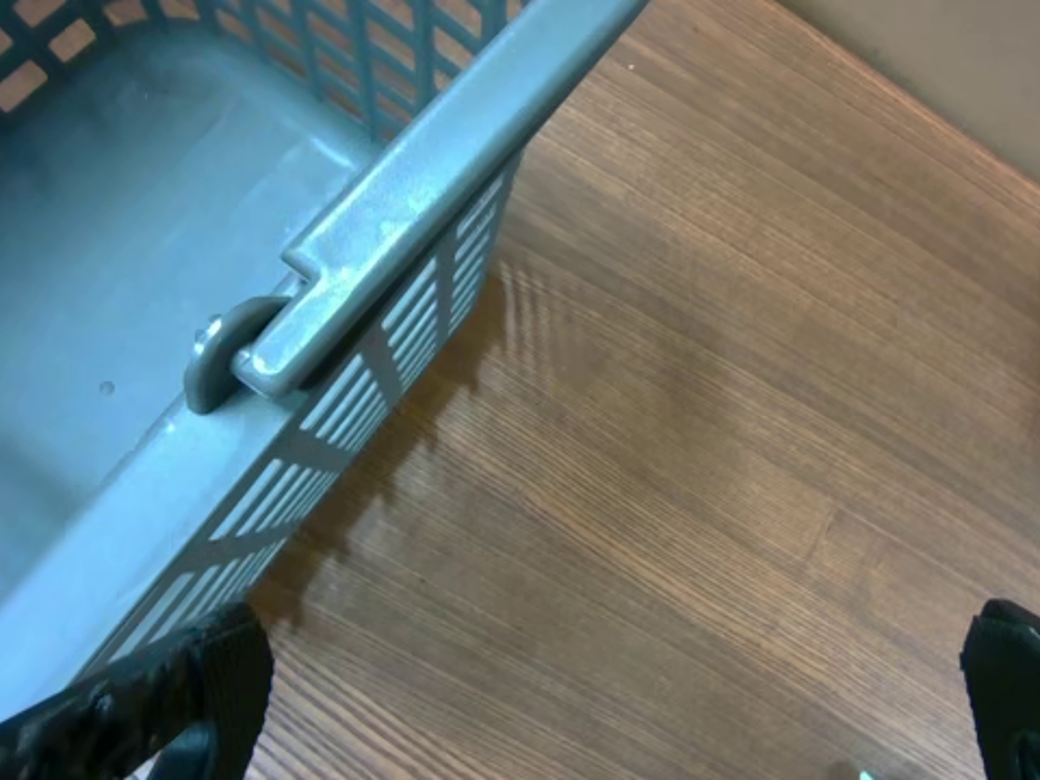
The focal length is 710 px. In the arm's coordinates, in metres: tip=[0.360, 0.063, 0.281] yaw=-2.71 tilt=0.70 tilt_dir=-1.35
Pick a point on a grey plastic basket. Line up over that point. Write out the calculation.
Grey plastic basket: pixel (165, 154)
Where the gripper would land: (519, 576)
Gap right in the picture ~ -0.192 m
Gap up in the picture ~ 0.210 m
Picture right, in the arm's axes = (cos(yaw), sin(yaw)) = (cos(-2.71), sin(-2.71)) = (-0.908, -0.418)
Picture up, in the arm's axes = (-sin(yaw), cos(yaw)) = (0.418, -0.908)
Move = gap right * picture right + gap up * picture up = -0.192 * (-0.908, -0.418) + 0.210 * (0.418, -0.908) = (0.262, -0.110) m
New position = tip + move = (0.360, 0.063) + (0.262, -0.110) = (0.622, -0.047) m
Length of the move = sqrt(0.262**2 + (-0.110)**2) = 0.284 m
Lined up already (within 0.02 m)? 0.284 >= 0.02, so no
